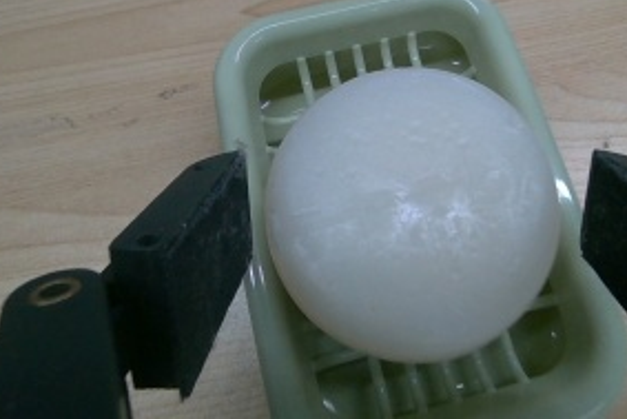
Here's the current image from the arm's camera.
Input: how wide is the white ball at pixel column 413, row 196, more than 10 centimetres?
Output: No
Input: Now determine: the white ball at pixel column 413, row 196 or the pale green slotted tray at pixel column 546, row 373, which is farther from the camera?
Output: The pale green slotted tray
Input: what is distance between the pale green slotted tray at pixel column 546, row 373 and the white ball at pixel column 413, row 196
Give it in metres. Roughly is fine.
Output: 0.06 metres
